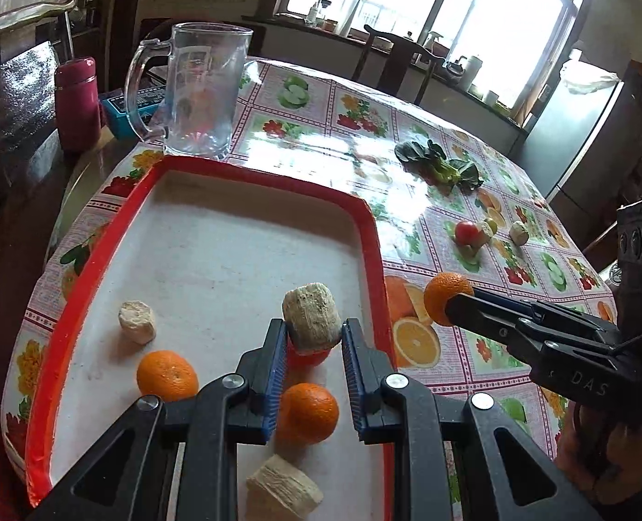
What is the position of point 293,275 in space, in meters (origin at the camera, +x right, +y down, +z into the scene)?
(-0.022, 0.012, 0.226)

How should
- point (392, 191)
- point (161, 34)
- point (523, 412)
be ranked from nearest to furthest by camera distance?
point (523, 412) → point (392, 191) → point (161, 34)

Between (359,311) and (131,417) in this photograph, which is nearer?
(131,417)

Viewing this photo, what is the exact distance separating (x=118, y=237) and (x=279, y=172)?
195 millimetres

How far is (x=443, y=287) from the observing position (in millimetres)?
162

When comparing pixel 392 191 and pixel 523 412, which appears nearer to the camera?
pixel 523 412

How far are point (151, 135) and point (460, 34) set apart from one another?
6.141ft

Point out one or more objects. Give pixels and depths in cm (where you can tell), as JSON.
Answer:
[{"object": "red-rimmed tray", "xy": [96, 256], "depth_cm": 14.8}, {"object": "red flask", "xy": [77, 103]}, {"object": "partly hidden tomato", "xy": [309, 358]}, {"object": "glass mug", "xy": [194, 94]}]

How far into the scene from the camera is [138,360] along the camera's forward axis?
0.472 ft

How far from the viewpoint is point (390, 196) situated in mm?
351

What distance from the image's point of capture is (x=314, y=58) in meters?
1.269

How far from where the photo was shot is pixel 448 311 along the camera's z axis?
15.4 centimetres

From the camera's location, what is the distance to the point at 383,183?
1.208 ft

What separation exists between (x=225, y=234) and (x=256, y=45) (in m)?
1.561

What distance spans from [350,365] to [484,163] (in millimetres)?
617

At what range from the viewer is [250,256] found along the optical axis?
0.732ft

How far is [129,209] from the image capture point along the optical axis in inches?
7.27

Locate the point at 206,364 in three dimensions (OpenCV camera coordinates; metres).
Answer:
(-0.071, 0.066, 0.160)
